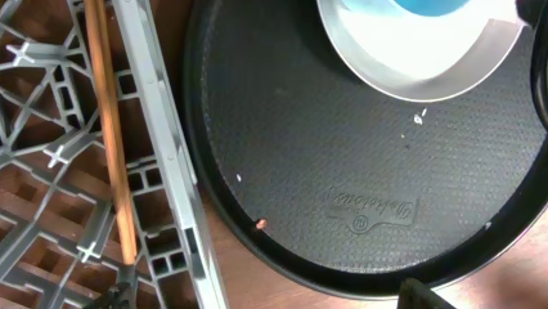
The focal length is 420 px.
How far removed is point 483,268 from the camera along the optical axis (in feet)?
1.35

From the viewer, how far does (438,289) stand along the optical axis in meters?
0.38

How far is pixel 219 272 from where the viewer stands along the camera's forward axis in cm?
31.6

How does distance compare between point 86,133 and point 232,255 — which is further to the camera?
point 232,255

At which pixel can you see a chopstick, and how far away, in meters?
(103,104), 0.269 meters

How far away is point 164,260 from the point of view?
0.32 metres

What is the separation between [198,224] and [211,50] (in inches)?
5.31

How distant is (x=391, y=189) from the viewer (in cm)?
36.5

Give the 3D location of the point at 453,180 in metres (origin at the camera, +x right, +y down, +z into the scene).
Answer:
(0.163, 0.024, 0.379)

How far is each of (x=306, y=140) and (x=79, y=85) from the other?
0.17 meters

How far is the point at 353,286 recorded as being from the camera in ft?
1.18

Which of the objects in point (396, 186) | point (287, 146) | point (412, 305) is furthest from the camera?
point (396, 186)

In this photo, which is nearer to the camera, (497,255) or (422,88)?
(422,88)

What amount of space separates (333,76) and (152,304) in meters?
0.23

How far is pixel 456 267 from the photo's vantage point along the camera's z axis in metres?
0.38

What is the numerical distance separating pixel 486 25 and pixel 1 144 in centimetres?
38.5

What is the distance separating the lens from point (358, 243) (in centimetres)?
36.7

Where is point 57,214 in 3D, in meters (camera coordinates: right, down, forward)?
(-0.159, 0.044, 0.302)
